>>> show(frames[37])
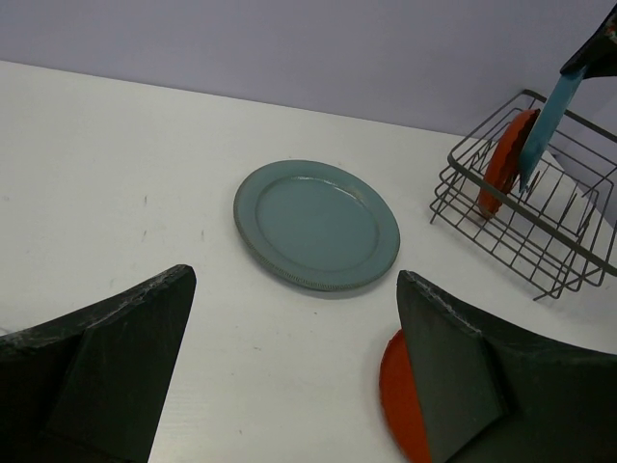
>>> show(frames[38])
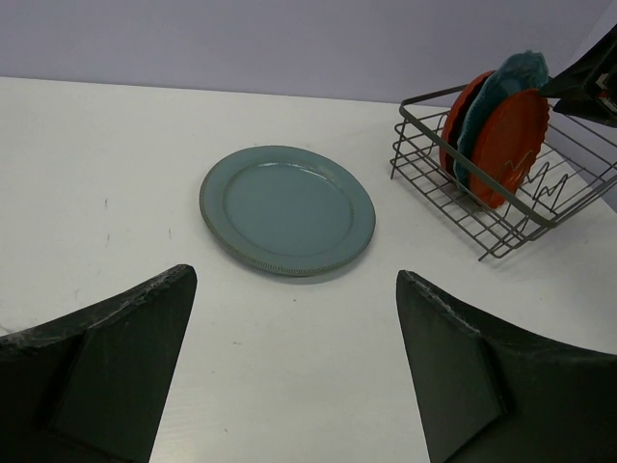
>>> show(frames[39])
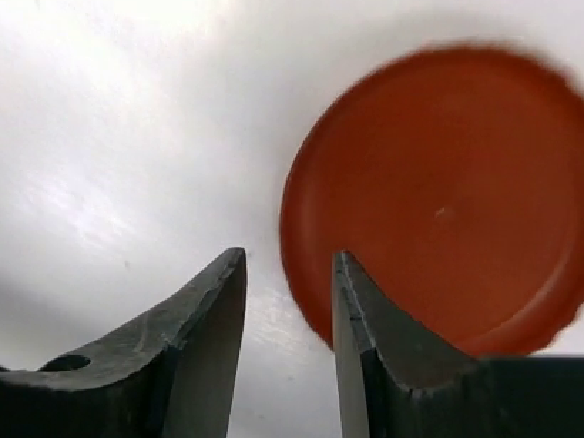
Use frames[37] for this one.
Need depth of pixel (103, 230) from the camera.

about 42 cm

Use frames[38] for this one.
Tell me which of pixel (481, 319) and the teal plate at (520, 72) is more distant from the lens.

the teal plate at (520, 72)

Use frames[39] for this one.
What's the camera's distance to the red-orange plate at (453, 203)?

about 28 cm

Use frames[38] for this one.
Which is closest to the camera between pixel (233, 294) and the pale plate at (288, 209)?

pixel (233, 294)

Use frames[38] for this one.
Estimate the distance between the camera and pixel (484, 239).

about 53 cm

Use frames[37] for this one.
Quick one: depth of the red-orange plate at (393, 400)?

about 37 cm

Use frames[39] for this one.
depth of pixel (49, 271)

about 27 cm

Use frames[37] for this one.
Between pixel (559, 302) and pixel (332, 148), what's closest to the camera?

pixel (559, 302)

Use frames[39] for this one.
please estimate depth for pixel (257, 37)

about 25 cm

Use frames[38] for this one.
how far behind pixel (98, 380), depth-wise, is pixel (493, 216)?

about 48 cm

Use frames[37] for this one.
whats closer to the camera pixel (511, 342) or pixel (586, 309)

pixel (511, 342)

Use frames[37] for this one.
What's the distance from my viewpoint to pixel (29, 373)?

about 6 cm

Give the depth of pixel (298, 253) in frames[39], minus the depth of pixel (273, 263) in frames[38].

-14 cm

